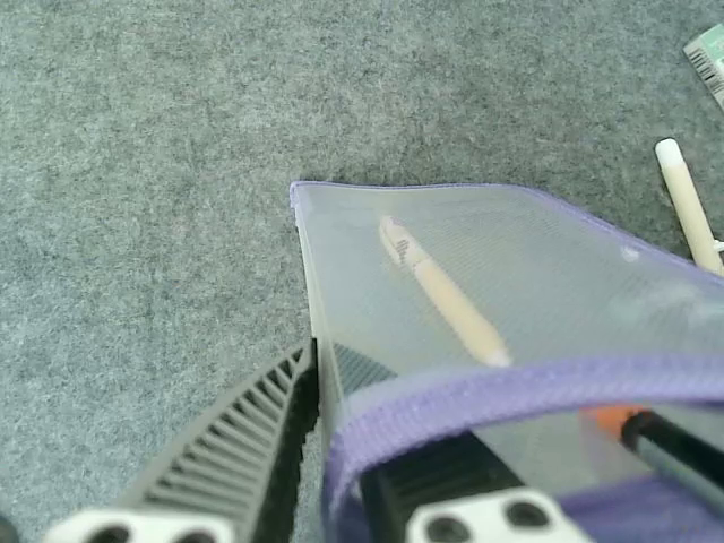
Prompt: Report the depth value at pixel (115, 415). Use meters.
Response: 0.268 m.

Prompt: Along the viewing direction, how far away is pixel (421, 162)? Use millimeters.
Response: Close to 288 mm.

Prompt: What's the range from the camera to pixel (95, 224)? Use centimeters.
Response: 27.4 cm.

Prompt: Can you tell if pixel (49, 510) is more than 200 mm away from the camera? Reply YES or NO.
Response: YES

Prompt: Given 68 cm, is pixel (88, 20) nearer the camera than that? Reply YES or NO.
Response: YES

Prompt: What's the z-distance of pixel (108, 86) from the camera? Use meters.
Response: 0.280 m.

